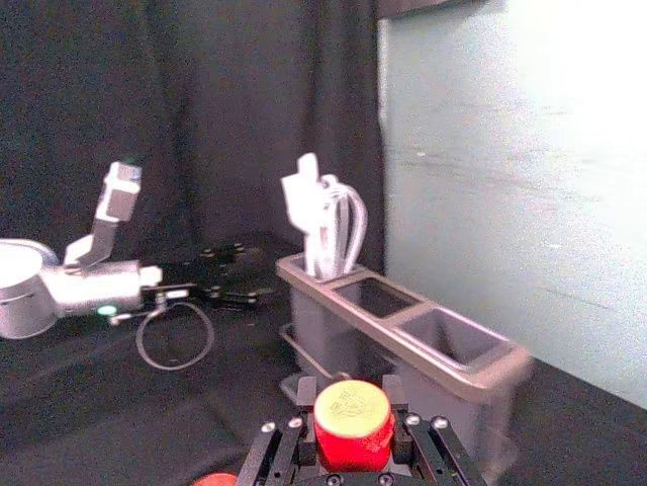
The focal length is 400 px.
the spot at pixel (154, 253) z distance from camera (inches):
34.1
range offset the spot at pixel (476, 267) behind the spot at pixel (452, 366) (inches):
25.7
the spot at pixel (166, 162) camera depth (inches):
32.2
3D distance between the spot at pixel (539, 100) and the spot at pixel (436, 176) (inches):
10.5
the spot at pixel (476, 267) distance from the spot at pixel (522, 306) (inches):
4.8
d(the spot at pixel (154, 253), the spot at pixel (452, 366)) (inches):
30.4
